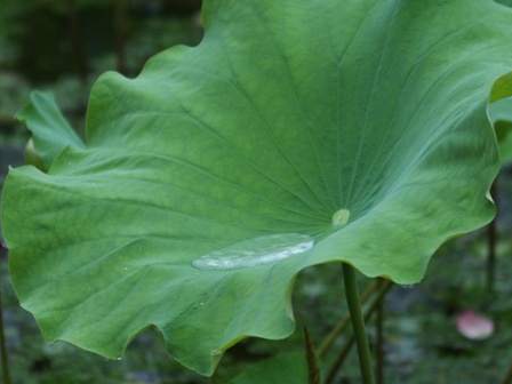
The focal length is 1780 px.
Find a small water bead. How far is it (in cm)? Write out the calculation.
Pixel: (255, 252)
Edges: (192, 264), (312, 240)
Size in pixels = √((312 - 192)² + (264 - 240)²) = 122 px
Real size ≈ 9.0 cm
Depth = focal length × real size / size in pixels = 1780 × 9.0 / 122 = 131.3 cm
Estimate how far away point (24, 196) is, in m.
1.362
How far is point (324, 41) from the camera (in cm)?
146.5
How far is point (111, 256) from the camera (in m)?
1.334
